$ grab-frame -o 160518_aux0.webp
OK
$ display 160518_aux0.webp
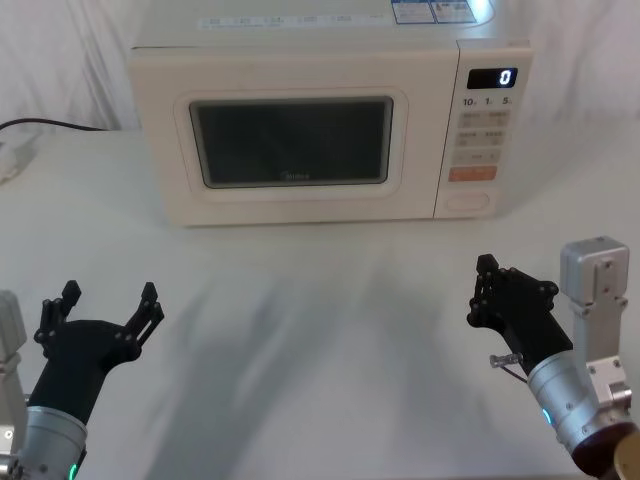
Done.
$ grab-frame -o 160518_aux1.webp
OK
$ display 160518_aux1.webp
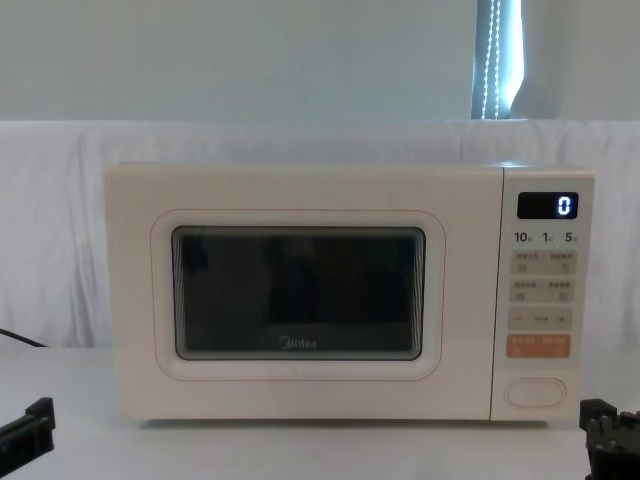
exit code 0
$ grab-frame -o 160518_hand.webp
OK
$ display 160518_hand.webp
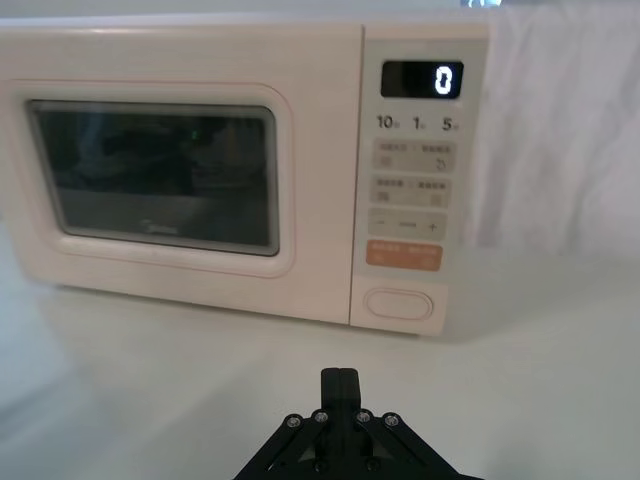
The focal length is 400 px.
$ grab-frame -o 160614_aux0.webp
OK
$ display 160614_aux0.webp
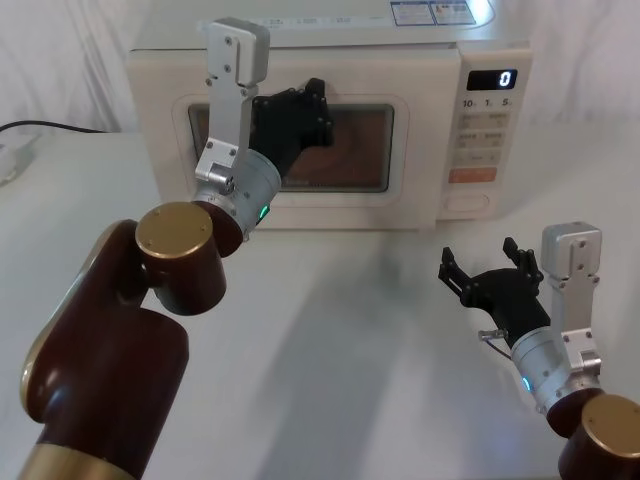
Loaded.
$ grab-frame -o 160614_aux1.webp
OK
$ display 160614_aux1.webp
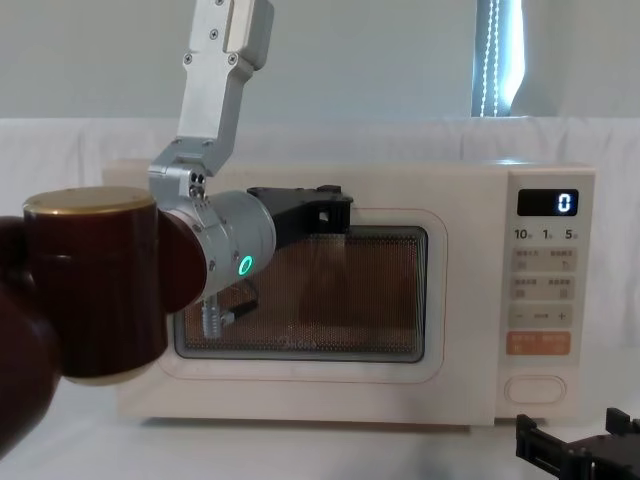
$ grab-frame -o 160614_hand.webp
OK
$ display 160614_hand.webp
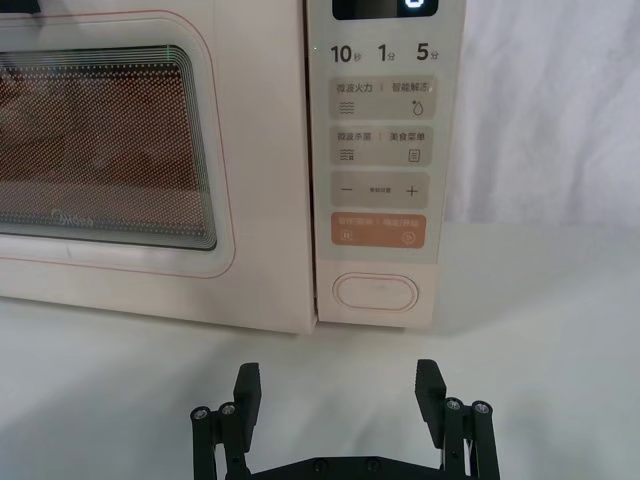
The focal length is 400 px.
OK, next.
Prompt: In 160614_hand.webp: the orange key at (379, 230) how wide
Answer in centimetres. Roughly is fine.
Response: 2

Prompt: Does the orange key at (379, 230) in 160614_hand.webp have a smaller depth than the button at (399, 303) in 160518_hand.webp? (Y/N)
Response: Y.

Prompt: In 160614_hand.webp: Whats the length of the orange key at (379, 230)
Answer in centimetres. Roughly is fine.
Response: 6

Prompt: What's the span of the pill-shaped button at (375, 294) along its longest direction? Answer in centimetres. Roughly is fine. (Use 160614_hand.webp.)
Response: 6

